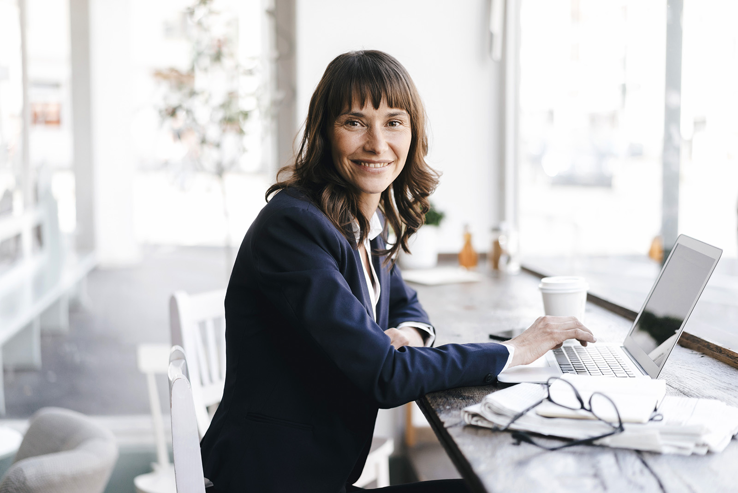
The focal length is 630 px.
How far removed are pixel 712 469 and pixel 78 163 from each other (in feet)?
8.88

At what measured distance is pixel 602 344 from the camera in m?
1.37

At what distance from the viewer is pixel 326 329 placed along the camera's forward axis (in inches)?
40.3

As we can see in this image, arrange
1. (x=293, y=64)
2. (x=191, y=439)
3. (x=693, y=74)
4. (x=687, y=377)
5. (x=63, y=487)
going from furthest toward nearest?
(x=293, y=64) → (x=693, y=74) → (x=63, y=487) → (x=687, y=377) → (x=191, y=439)

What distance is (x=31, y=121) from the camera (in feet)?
8.82

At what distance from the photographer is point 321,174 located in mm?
1284

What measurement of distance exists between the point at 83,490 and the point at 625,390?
1.33 m

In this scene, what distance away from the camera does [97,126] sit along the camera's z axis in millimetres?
2760

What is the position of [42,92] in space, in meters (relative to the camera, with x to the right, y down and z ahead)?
(-1.39, -0.66, 2.69)

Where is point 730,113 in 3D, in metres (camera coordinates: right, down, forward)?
(1.31, -0.48, 2.29)

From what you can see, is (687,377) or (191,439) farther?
(687,377)

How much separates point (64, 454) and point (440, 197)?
6.19 ft

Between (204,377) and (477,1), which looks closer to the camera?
(204,377)

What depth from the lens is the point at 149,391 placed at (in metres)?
2.55

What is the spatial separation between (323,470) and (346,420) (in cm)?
9

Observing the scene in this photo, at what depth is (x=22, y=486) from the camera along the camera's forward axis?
1502 mm

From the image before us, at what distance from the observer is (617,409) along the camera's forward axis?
2.92 feet

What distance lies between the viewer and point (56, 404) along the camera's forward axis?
277cm

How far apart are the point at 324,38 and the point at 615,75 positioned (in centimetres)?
137

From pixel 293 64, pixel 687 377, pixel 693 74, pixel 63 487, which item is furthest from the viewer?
pixel 293 64

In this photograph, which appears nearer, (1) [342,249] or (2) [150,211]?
(1) [342,249]

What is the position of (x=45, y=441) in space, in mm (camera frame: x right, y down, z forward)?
(-888, 533, 1727)

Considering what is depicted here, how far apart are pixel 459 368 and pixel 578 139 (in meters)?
2.31
